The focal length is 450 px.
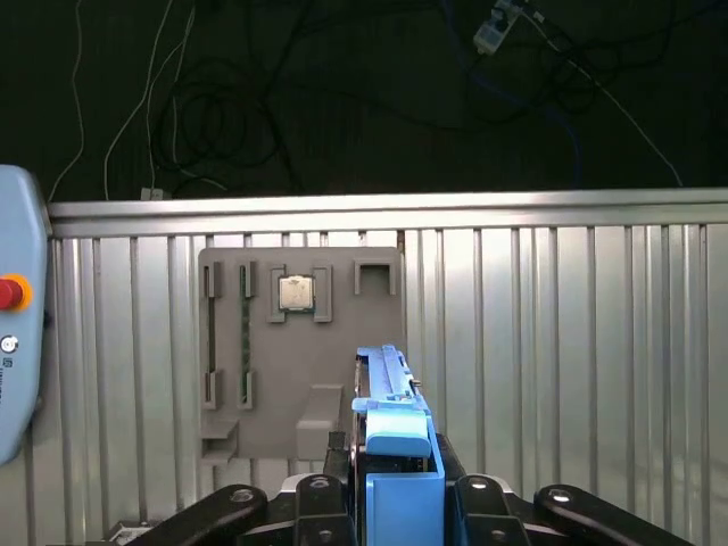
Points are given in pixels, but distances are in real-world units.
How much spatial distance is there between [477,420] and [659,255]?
10.21 inches

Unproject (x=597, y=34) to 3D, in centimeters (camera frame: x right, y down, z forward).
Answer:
(68.2, -71.4, 129.8)

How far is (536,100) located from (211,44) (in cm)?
96.3

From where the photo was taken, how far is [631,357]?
472 millimetres

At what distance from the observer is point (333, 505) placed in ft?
0.320

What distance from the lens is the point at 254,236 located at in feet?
1.531

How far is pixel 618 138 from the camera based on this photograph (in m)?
1.311

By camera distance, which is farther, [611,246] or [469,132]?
[469,132]

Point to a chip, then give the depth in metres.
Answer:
[298,294], 0.448 metres

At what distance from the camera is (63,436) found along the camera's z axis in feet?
1.544

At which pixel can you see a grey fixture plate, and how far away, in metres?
[341, 360], 0.461 metres

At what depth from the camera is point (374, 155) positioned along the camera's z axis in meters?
1.305

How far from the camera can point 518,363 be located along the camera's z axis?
47.1 centimetres

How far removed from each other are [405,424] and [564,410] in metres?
0.411

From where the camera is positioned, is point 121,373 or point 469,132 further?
point 469,132

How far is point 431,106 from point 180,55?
74.9 cm

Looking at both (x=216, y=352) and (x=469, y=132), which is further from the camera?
(x=469, y=132)

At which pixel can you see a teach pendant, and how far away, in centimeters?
(18, 330), 43.3 centimeters

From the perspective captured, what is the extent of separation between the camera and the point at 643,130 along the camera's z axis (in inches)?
51.65

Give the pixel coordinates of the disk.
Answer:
[390,394]

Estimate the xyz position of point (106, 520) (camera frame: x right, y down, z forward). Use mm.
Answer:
(-274, 256, 473)
